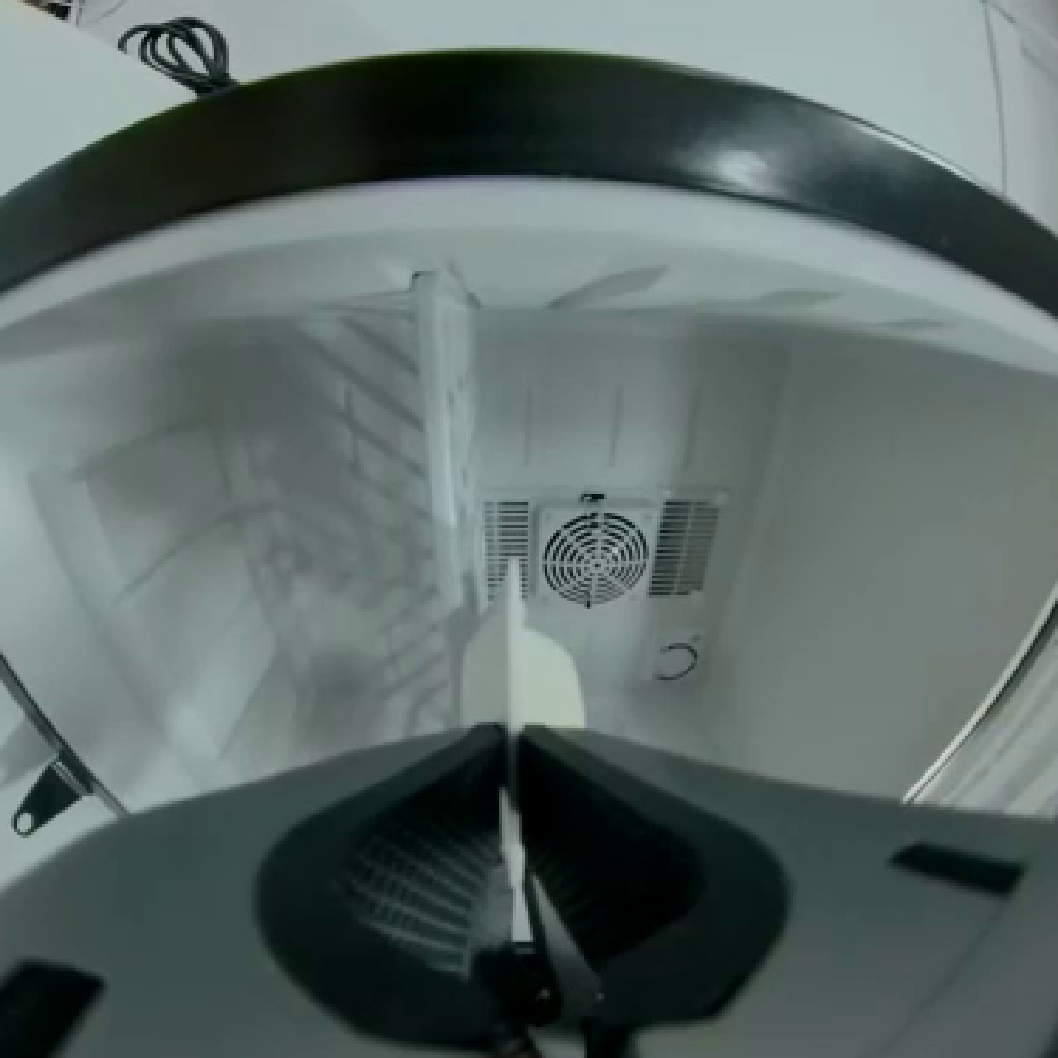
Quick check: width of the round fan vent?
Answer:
8 cm
